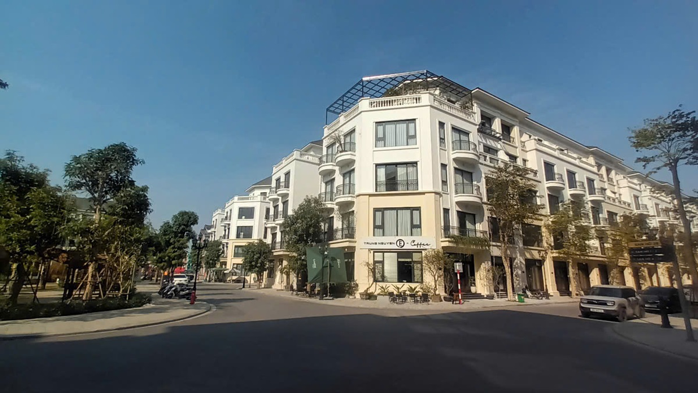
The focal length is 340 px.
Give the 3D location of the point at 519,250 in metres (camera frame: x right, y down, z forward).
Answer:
(15.09, 4.78, 30.27)

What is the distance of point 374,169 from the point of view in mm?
27859

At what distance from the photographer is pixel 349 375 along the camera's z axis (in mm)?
5859

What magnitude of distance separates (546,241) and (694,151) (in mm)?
16639

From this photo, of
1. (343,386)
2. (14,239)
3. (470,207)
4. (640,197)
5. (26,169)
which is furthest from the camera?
(640,197)

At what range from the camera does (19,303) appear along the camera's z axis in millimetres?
15258

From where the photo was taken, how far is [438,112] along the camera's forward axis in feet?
94.0

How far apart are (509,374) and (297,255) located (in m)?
23.1

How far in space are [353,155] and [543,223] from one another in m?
19.4

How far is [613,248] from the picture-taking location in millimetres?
34688

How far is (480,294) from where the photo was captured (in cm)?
2633

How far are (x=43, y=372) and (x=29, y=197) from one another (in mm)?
11003

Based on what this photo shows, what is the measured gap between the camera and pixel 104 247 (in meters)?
16.6

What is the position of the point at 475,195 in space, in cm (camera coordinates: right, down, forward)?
(1019, -9, 2758)

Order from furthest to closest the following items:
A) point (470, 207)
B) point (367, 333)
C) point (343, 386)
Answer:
point (470, 207) → point (367, 333) → point (343, 386)

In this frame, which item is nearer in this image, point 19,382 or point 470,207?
point 19,382

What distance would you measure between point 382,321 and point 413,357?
6.54 m

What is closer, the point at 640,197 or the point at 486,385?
the point at 486,385

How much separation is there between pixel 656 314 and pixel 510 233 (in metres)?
10.1

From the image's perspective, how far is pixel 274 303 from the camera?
21141mm

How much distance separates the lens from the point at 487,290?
88.1 feet

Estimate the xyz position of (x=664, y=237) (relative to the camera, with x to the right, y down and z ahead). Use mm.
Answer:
(10776, 1391, 11695)
